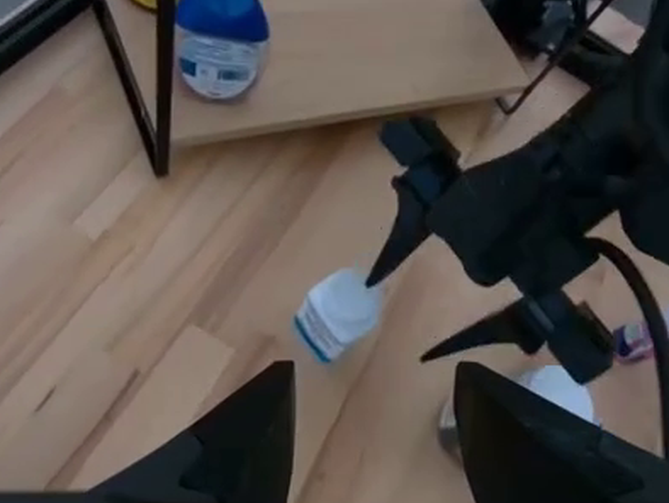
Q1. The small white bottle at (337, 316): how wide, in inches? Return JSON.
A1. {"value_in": 1.8}

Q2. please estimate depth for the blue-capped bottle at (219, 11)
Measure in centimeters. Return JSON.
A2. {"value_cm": 38.0}

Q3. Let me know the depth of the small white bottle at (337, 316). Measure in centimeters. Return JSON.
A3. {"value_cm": 37.4}

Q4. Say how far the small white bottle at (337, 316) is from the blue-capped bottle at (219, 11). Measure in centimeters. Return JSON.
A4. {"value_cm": 22.7}

